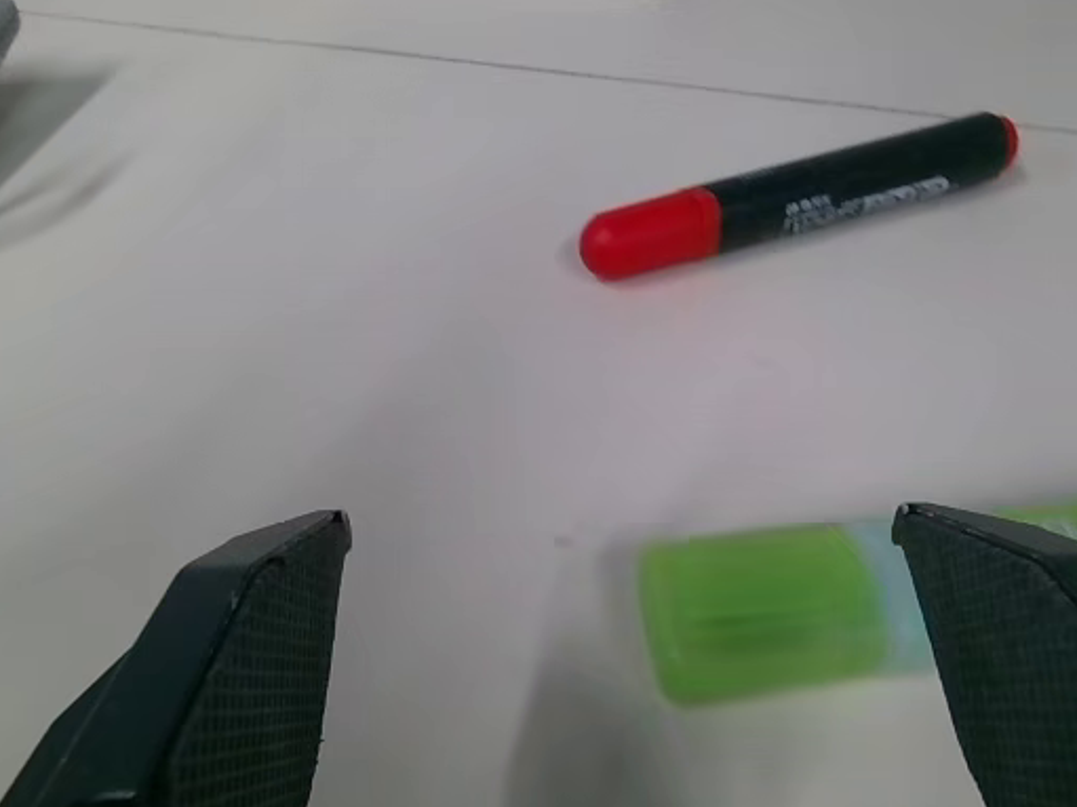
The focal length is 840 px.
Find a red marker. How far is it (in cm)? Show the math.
Pixel: (776, 203)
Endpoints: (790, 162), (808, 231)
Size in the image = sqrt((808 - 790)^2 + (231 - 162)^2) = 71 px
Physical size: about 1.8 cm
Depth = focal length * physical size / size in the image = 840 * 1.8 / 71 = 21.3 cm
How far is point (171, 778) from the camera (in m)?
0.057
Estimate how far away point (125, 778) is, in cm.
5.6
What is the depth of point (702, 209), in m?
0.205
